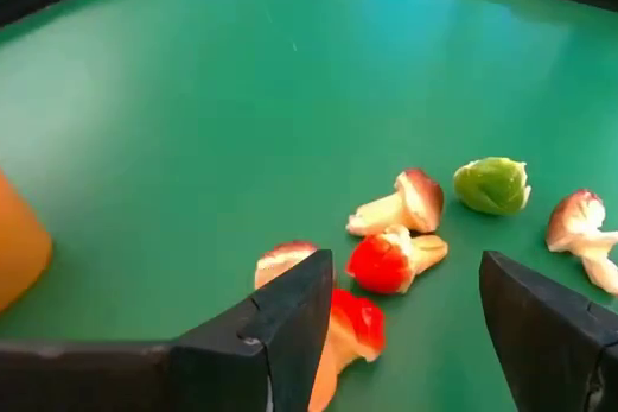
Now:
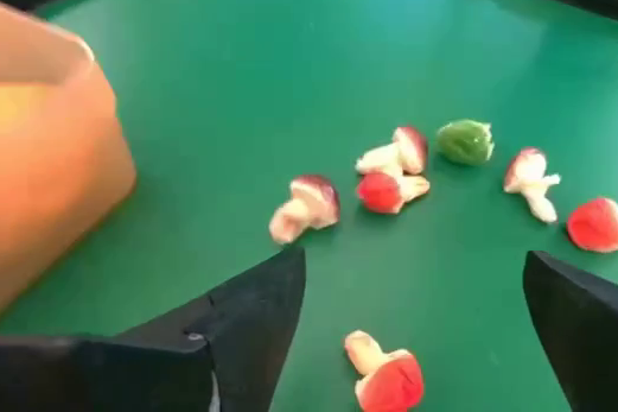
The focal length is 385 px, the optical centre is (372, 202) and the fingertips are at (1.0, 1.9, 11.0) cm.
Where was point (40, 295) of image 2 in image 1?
out of view
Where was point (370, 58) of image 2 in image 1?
[364, 84]
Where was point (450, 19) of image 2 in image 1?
[456, 31]
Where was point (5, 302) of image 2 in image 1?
out of view
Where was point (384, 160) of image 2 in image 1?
[385, 216]
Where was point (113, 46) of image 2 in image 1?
[62, 89]
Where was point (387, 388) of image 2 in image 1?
out of view
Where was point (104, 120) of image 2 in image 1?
out of view
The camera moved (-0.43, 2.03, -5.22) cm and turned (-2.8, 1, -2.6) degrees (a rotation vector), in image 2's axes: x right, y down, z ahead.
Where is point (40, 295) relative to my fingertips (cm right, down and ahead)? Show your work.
In image 1: out of view, so can't triangulate
Depth ≈ 15.2 cm
Right of the camera ≈ -13.3 cm
Down from the camera ≈ 3.7 cm
From the fingertips = (right, down, depth) - fingertips = (-13.3, 3.7, 15.2) - (1.0, 1.9, 11.0) = (-14.3, 1.8, 4.2) cm
Would closing now pinch that exact spot? no
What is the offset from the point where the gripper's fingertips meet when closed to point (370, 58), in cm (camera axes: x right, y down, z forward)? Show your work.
In image 1: (364, 84)
Lens distortion: small
Corrected for the turn = (364, 84) rotated by (2.8, -1, 2.6) degrees = (363, 63)
Disparity in x = 363 - 370 = -7 px, too small to triangulate
Depth ≈ 26.2 cm
Right of the camera = (x - centre x) · depth / focal length = (370 - 372) · 26.2 / 385 = -0.1 cm
Down from the camera = (y - centre y) · depth / focal length = (58 - 202) · 26.2 / 385 = -9.8 cm
From the fingertips = (right, down, depth) - fingertips = (-0.1, -9.8, 26.2) - (1.0, 1.9, 11.0) = (-1.1, -11.7, 15.2) cm
Would closing now pinch that exact spot? no
